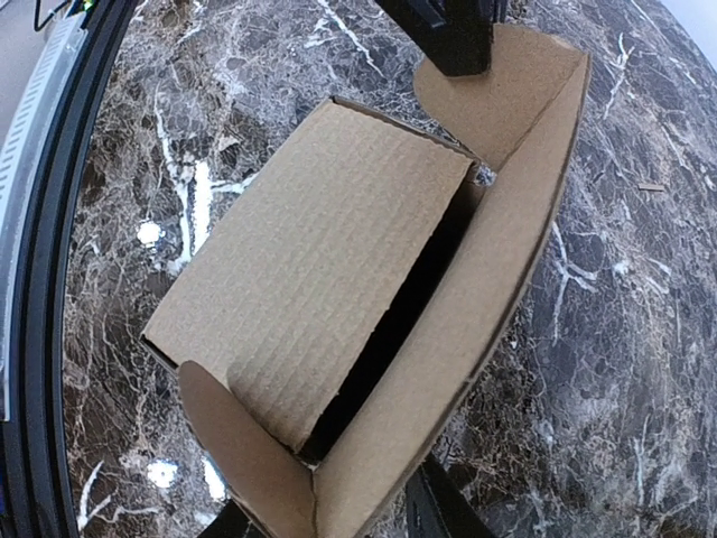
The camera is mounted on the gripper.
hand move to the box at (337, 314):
0 centimeters to the left, 3 centimeters up, 3 centimeters forward
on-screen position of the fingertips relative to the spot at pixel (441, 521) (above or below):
above
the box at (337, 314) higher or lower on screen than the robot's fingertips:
higher
